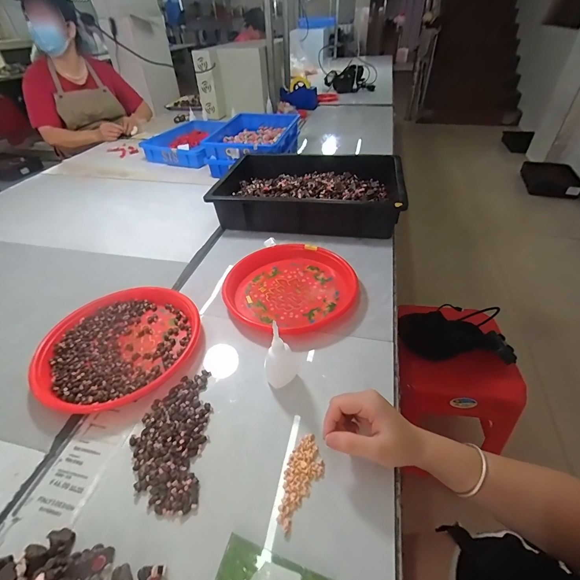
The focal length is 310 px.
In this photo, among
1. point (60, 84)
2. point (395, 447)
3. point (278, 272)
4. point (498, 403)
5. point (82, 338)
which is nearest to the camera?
point (395, 447)

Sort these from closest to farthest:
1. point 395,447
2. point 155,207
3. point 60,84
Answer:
point 395,447, point 155,207, point 60,84

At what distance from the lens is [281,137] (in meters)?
1.026

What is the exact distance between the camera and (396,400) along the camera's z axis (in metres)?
0.423

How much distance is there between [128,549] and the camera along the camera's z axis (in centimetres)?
31.1

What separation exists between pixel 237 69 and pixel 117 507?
163.8cm

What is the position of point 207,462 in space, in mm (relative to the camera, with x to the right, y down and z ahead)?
(-97, 203, 371)

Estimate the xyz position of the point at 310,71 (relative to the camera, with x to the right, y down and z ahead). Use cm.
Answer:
(15.2, -164.4, 236.7)

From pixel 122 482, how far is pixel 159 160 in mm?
1037

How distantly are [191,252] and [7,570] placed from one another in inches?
21.37

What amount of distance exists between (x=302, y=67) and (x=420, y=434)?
106.61 inches

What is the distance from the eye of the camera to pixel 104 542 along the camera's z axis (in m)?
0.315

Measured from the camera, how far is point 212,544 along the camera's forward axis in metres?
0.311

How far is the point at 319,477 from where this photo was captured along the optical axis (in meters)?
0.349

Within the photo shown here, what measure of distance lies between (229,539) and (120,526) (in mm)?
116

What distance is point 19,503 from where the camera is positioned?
0.348 m

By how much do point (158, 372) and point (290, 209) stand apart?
0.434m

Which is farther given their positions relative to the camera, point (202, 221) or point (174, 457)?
point (202, 221)

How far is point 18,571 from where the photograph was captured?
0.291 m

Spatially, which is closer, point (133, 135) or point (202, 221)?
point (202, 221)

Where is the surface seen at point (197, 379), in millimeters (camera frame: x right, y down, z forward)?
(-133, 128, 453)

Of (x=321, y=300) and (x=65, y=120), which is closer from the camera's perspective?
(x=321, y=300)

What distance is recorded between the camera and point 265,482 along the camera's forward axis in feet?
1.159
